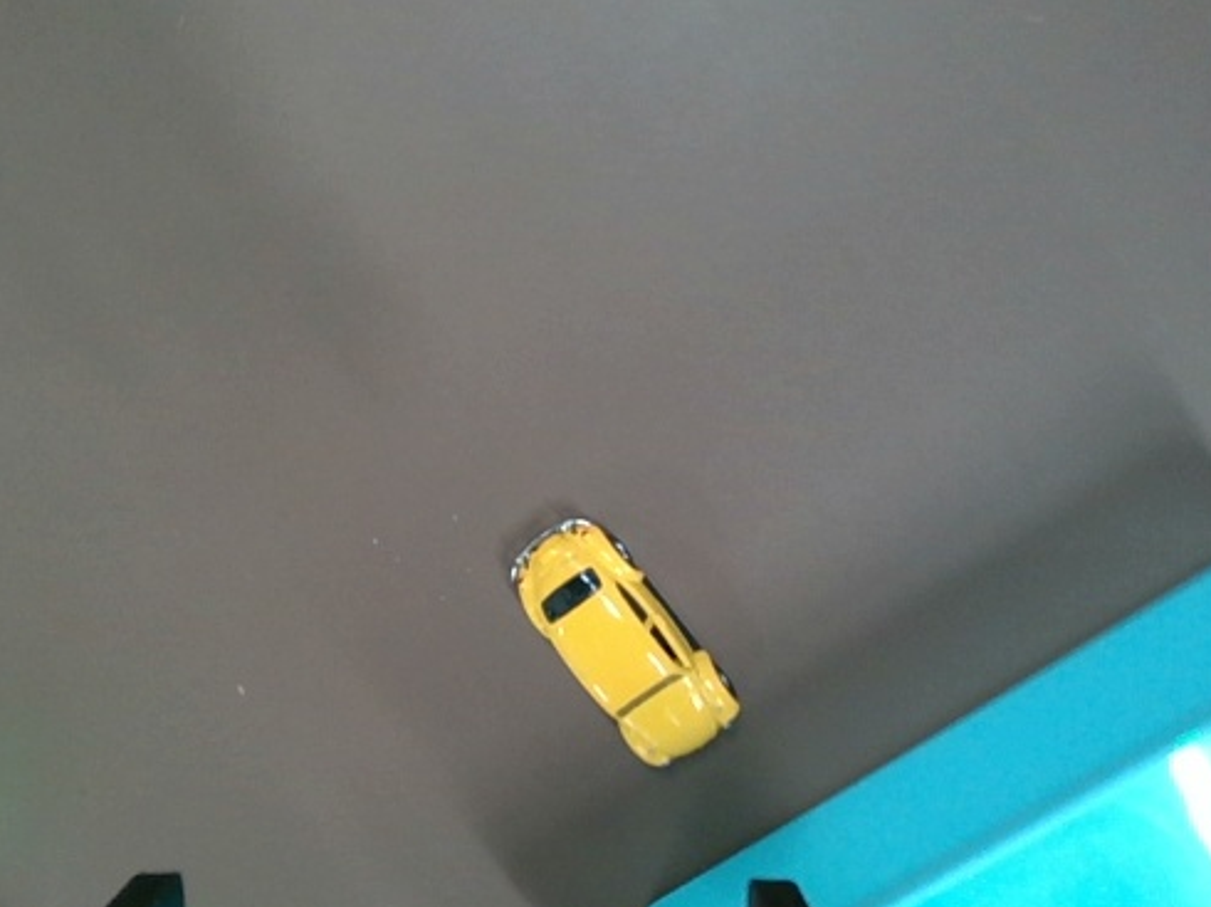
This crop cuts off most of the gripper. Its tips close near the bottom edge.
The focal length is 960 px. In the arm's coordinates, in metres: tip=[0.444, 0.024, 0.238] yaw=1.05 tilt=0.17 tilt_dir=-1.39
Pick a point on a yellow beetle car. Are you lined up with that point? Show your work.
Yellow beetle car: pixel (589, 596)
Spot straight below the gripper: (575, 588)
Error right in the image: about 0.005 m
Error up in the image: about -0.003 m
Image right, in the arm's axes = (cos(yaw), sin(yaw)) = (cos(1.05), sin(1.05)) = (0.498, 0.867)
Image up, in the arm's axes = (-sin(yaw), cos(yaw)) = (-0.867, 0.498)
Move = error right * image right + error up * image up = 0.005 * (0.498, 0.867) + (-0.003) * (-0.867, 0.498) = (0.005, 0.003) m
New position = tip + move = (0.444, 0.024) + (0.005, 0.003) = (0.449, 0.027) m
Distance to move = sqrt(0.005^2 + 0.003^2) = 0.006 m
Lined up (within 0.02 m)? 0.006 < 0.02, so yes
